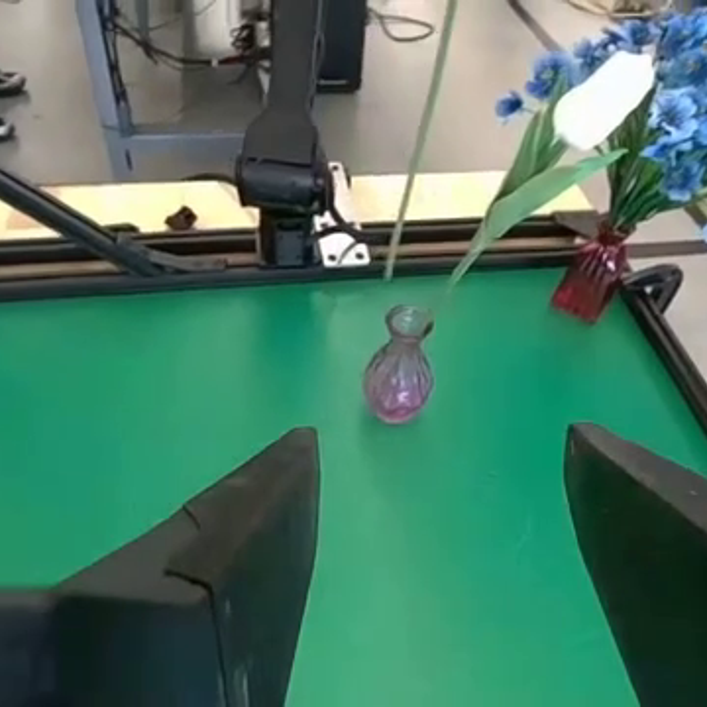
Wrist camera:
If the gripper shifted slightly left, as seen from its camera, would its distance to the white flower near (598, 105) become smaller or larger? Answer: Larger
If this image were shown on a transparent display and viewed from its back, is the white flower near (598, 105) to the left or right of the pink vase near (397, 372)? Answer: Left
